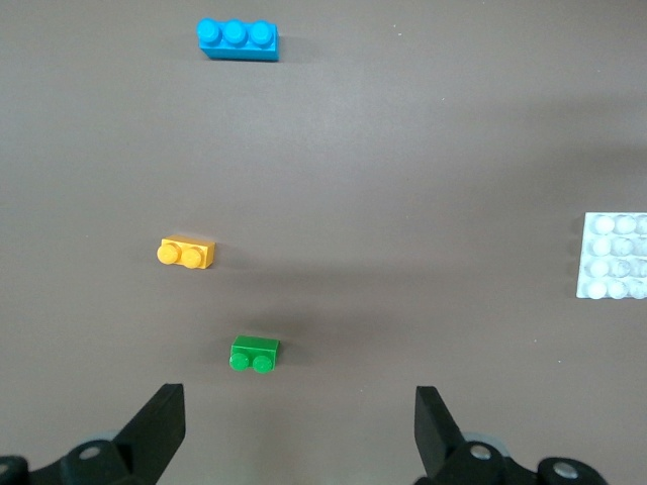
**If fog creeps into the image from the bottom edge, which of the yellow block at (192, 253) or the green two-stud brick at (255, 353) is swallowed first?**
the green two-stud brick

**Printing this photo line by line beginning at the top, would the green two-stud brick at (255, 353) start printing earlier than the yellow block at (192, 253)?**
no

**To separate the yellow block at (192, 253) from the gripper, is it good advice to move the yellow block at (192, 253) toward the camera image's right?**
no

